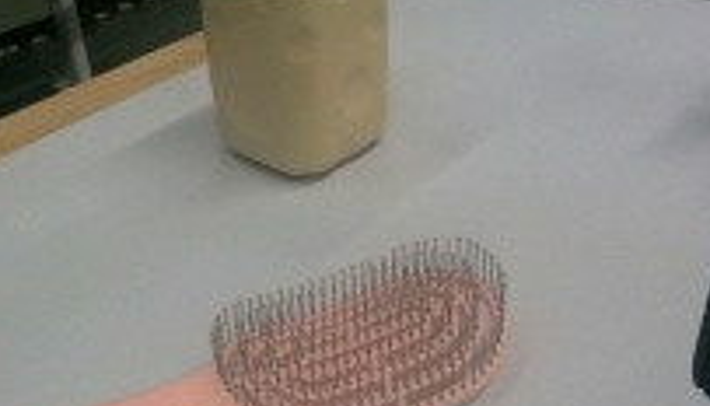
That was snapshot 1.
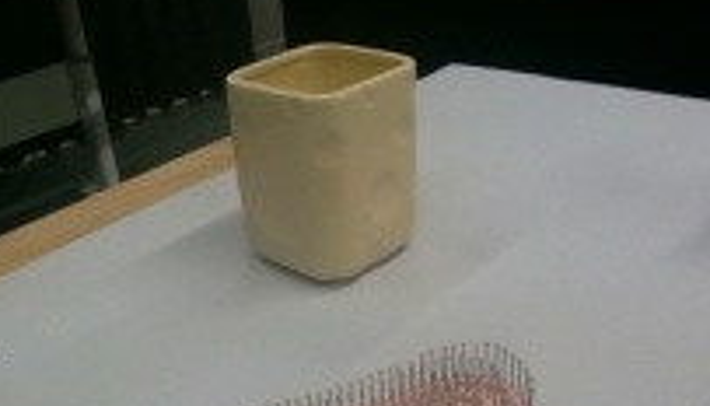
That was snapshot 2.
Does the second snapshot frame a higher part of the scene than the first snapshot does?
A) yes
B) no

A

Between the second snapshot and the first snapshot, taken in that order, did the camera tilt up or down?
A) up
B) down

B

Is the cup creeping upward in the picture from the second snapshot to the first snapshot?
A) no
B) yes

B

